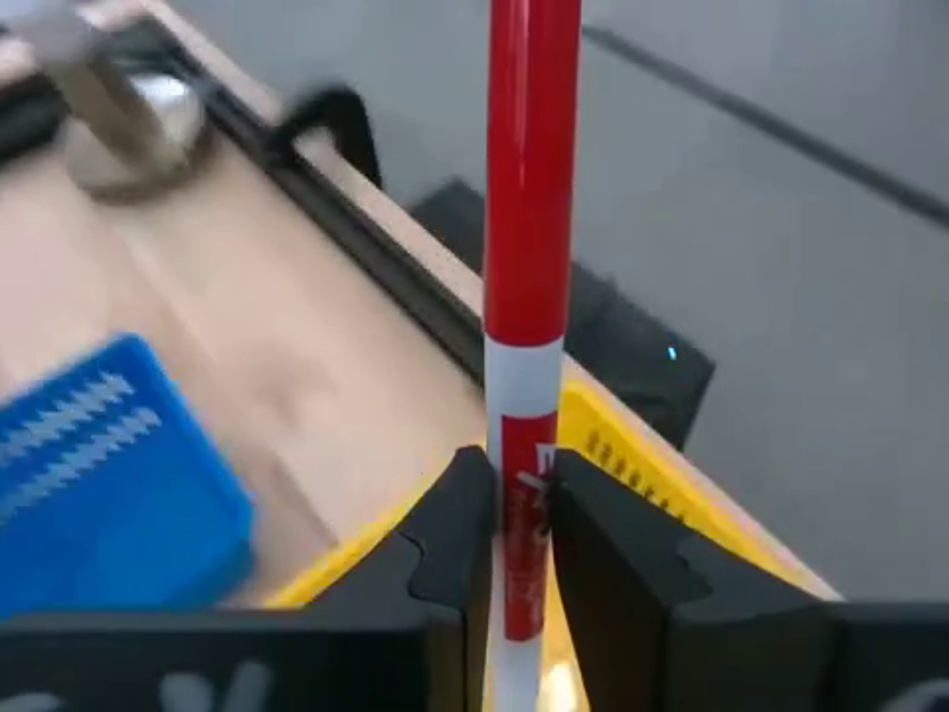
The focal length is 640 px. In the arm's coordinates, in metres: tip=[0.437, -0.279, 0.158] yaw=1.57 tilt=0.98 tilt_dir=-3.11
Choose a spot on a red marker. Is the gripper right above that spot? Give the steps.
Red marker: at (528, 178)
Spot straight below the gripper: (519, 467)
Gap right in the image ~ 0.001 m
Gap up in the image ~ 0.014 m
Image right, in the arm's axes = (cos(yaw), sin(yaw)) = (cos(1.57), sin(1.57)) = (0.001, 1.000)
Image up, in the arm's axes = (-sin(yaw), cos(yaw)) = (-1.000, 0.001)
Move = gap right * image right + gap up * image up = 0.001 * (0.001, 1.000) + 0.014 * (-1.000, 0.001) = (-0.014, 0.001) m
Target = tip + move = (0.437, -0.279) + (-0.014, 0.001) = (0.423, -0.278) m
Distance to move = sqrt((-0.014)**2 + 0.001**2) = 0.014 m
Lined up (within 0.02 m)? 0.014 < 0.02, so yes
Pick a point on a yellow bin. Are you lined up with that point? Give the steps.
Yellow bin: at (663, 485)
Spot straight below the gripper: (519, 467)
Gap right in the image ~ 0.058 m
Gap up in the image ~ 0.046 m (measured parallel to the ground, though from here the point appears below the landing spot)
Image right, in the arm's axes = (cos(yaw), sin(yaw)) = (cos(1.57), sin(1.57)) = (0.001, 1.000)
Image up, in the arm's axes = (-sin(yaw), cos(yaw)) = (-1.000, 0.001)
Move = gap right * image right + gap up * image up = 0.058 * (0.001, 1.000) + 0.046 * (-1.000, 0.001) = (-0.046, 0.058) m
Target = tip + move = (0.437, -0.279) + (-0.046, 0.058) = (0.391, -0.221) m
Distance to move = sqrt((-0.046)**2 + 0.058**2) = 0.074 m
Lined up (within 0.02 m)? 0.074 >= 0.02, so no
